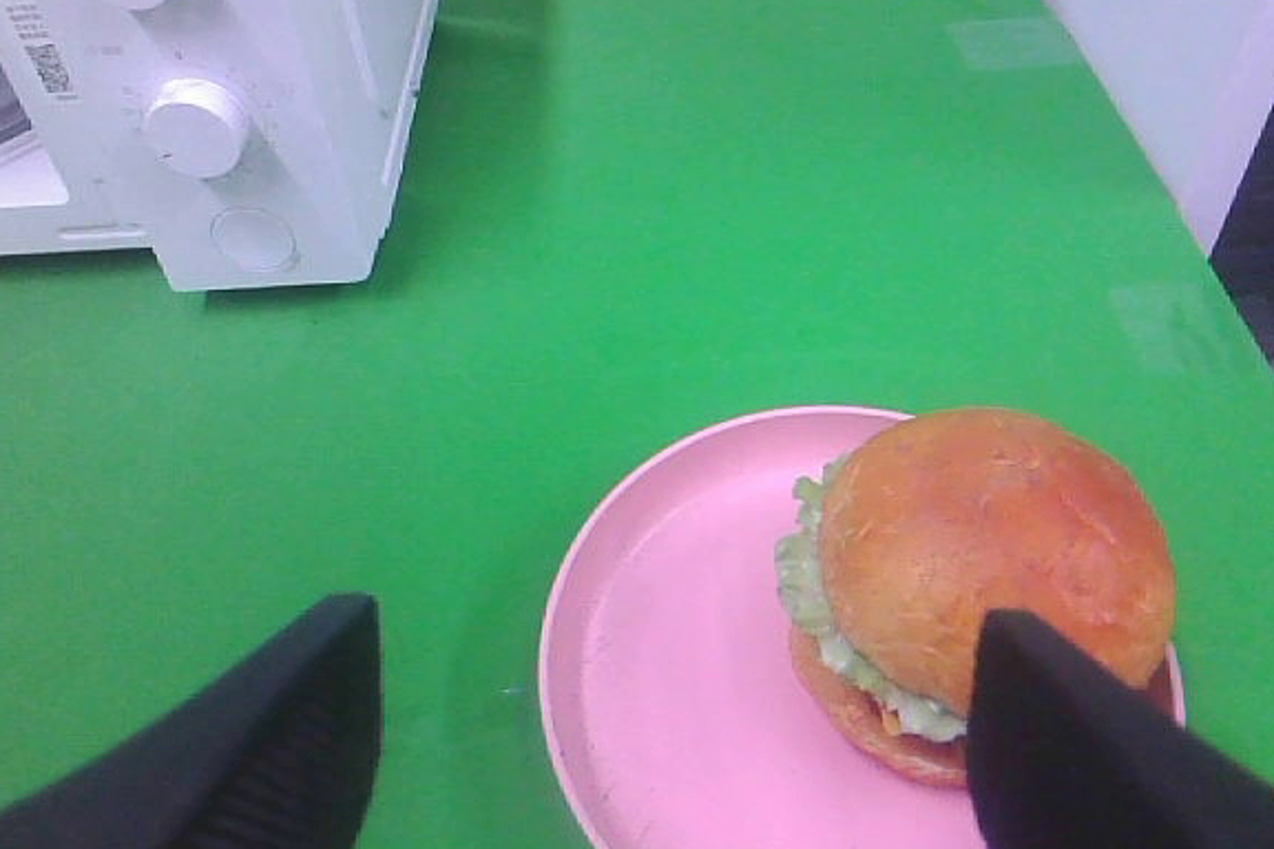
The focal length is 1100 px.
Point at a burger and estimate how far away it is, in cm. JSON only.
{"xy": [980, 575], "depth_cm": 31.0}
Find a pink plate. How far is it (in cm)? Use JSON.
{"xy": [686, 763], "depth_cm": 37.0}
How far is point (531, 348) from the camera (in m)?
0.507
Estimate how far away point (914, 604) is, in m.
0.316
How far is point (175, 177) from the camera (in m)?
0.469
